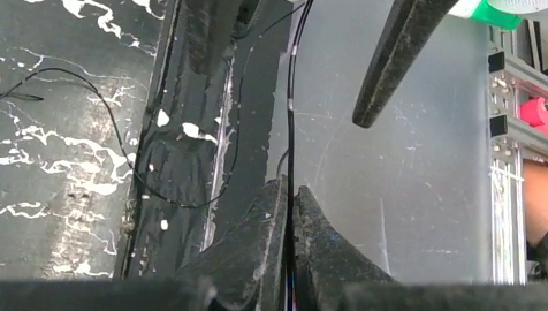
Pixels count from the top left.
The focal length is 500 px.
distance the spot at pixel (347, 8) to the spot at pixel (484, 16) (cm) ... 25.2
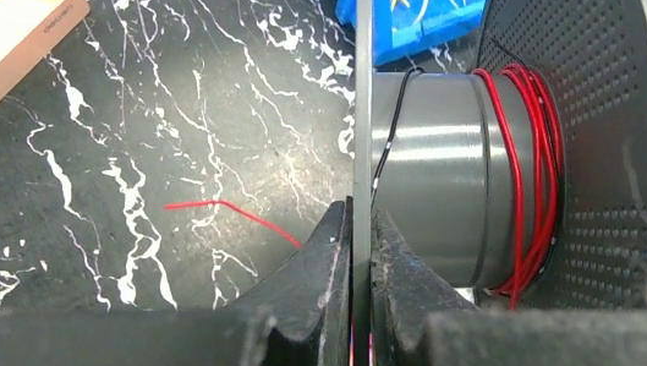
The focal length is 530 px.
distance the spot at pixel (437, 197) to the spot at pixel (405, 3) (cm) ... 40.4
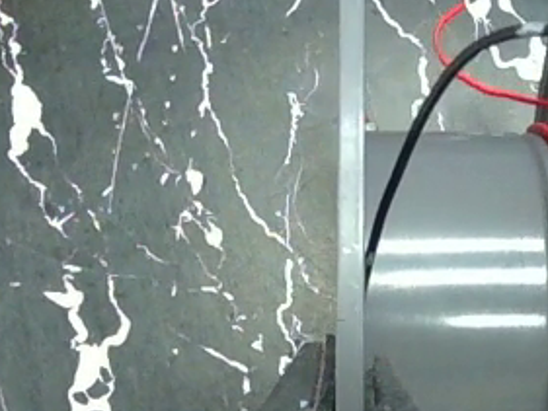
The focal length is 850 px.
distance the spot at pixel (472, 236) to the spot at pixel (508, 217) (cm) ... 0.8
